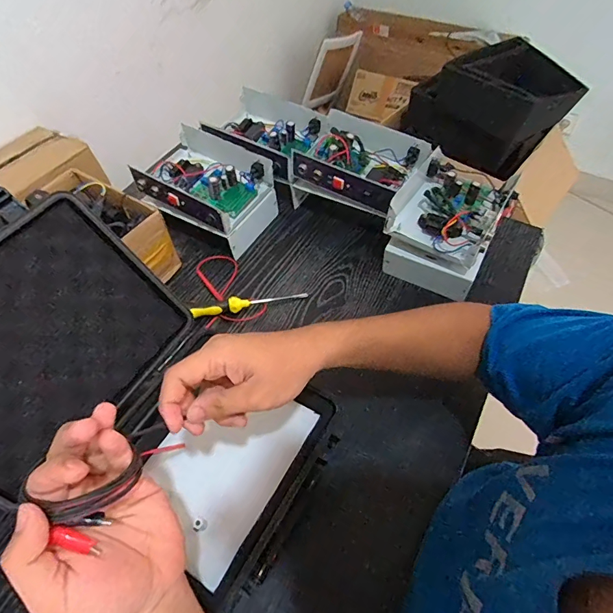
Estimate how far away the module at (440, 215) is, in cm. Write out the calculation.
Edges: (439, 148), (388, 274)
Actual size: about 23.1 cm
Apparent size = sqrt((439 - 388)^2 + (274 - 148)^2) = 136 px
Focal length: about 410 px
Depth = focal length * actual size / apparent size = 410 * 23.1 / 136 = 69.6 cm
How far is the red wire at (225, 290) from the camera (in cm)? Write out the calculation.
Edges: (205, 257), (247, 322)
Actual size: about 13.1 cm
Apparent size = sqrt((247 - 205)^2 + (322 - 257)^2) = 77 px
Depth = focal length * actual size / apparent size = 410 * 13.1 / 77 = 69.8 cm
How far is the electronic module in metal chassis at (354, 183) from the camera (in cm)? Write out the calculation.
Edges: (293, 186), (431, 149)
Actual size: about 25.8 cm
Apparent size = sqrt((431 - 293)^2 + (186 - 149)^2) = 143 px
Depth = focal length * actual size / apparent size = 410 * 25.8 / 143 = 74.0 cm
